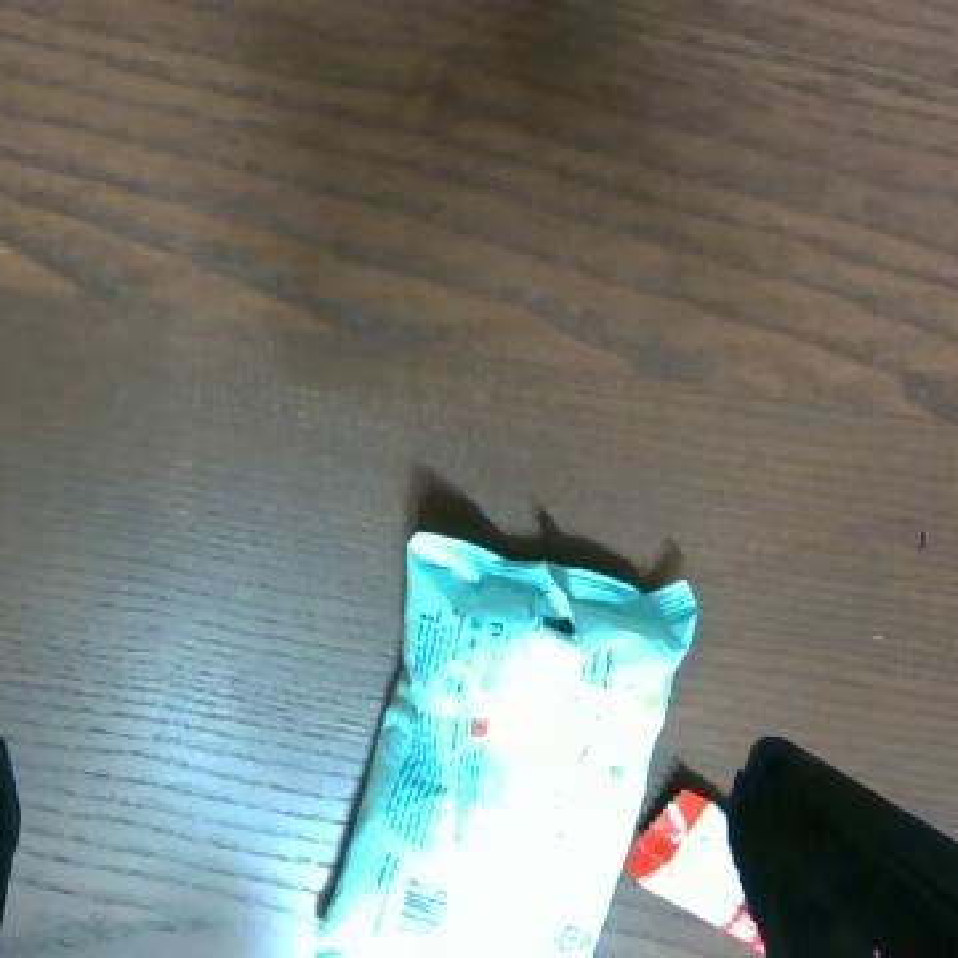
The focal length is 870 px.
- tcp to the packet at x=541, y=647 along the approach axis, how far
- 11.7 cm
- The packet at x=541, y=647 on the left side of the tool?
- no
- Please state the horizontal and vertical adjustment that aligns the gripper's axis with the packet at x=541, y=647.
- 4.7 cm right and 6.9 cm down
